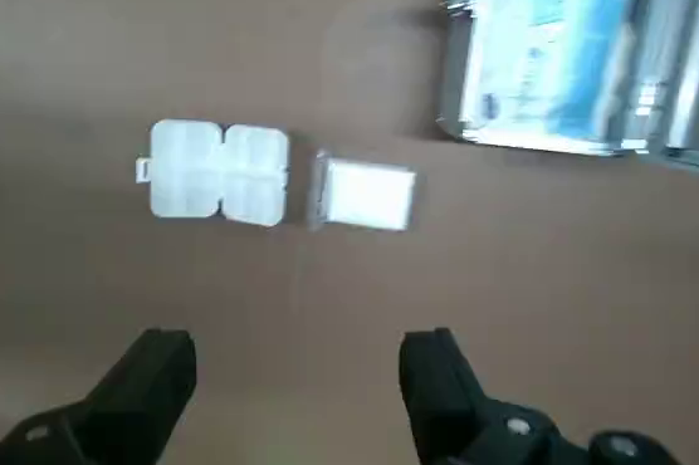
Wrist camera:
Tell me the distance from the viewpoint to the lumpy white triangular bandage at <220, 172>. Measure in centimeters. roughly 56.0 cm
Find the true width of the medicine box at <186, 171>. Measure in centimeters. roughly 10.8 cm
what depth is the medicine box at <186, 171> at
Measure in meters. roughly 0.557 m
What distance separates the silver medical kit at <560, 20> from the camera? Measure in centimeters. roughly 44.7 cm
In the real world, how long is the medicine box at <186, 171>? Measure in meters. roughly 0.170 m
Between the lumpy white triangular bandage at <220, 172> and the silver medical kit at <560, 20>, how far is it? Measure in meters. roughly 0.383 m
